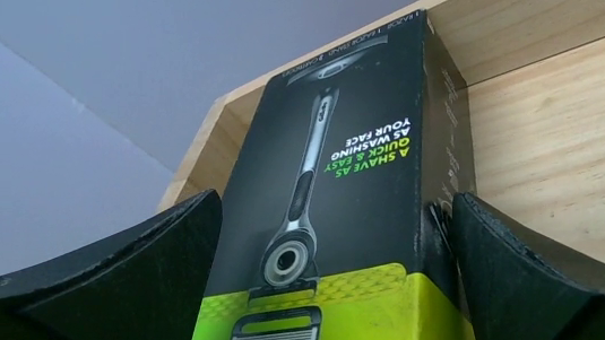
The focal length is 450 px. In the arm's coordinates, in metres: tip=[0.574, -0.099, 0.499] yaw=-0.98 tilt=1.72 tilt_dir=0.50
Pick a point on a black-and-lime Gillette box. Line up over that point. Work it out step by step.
Black-and-lime Gillette box: pixel (334, 311)
Going straight down, the gripper lands at: (342, 203)
Offset right in the picture ≈ -0.002 m
Offset up in the picture ≈ -0.039 m
Picture right, in the arm's axes = (cos(yaw), sin(yaw)) = (cos(-0.98), sin(-0.98)) = (0.557, -0.830)
Picture up, in the arm's axes = (-sin(yaw), cos(yaw)) = (0.830, 0.557)
Move = offset right * picture right + offset up * picture up = -0.002 * (0.557, -0.830) + (-0.039) * (0.830, 0.557) = (-0.033, -0.020) m
Target = tip + move = (0.574, -0.099) + (-0.033, -0.020) = (0.541, -0.119) m
Length of the move = sqrt((-0.033)^2 + (-0.020)^2) = 0.039 m
Lined up before moving (within 0.02 m)? 0.039 >= 0.02, so no
